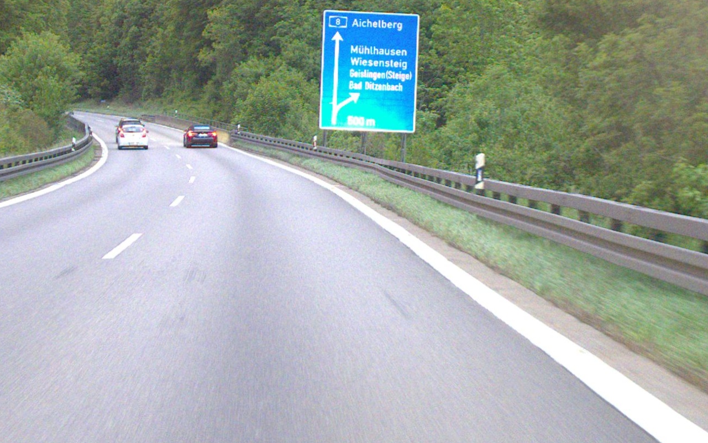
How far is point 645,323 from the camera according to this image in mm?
14141

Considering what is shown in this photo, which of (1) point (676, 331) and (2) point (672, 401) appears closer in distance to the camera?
(2) point (672, 401)

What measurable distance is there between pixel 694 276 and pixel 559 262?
15.6 feet

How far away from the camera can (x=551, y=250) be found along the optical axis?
73.3ft

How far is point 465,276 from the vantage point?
21.3 m

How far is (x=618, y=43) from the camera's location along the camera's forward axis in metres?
47.0

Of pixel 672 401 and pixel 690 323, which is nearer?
pixel 672 401

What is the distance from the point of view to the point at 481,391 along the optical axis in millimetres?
11879

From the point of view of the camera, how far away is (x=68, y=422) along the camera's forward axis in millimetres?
10415

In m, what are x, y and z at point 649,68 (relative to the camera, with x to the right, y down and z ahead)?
(7.01, -3.62, 45.20)

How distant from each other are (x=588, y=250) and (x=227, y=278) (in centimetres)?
406

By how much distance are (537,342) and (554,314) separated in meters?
2.50

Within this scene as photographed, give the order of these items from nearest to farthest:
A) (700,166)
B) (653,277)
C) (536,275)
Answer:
(653,277) → (536,275) → (700,166)

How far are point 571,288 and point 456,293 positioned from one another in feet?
4.43

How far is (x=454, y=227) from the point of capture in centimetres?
2990

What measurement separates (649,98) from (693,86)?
123 centimetres

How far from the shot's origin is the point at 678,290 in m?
16.6

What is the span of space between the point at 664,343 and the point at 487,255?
36.7ft

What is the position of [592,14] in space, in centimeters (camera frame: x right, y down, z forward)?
(608, -527, 4853)

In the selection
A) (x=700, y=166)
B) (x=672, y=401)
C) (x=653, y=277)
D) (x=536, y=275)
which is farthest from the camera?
(x=700, y=166)

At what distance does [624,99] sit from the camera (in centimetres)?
4609

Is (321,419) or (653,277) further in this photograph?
(653,277)

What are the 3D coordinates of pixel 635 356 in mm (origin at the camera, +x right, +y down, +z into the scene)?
(2013, 958, 13658)
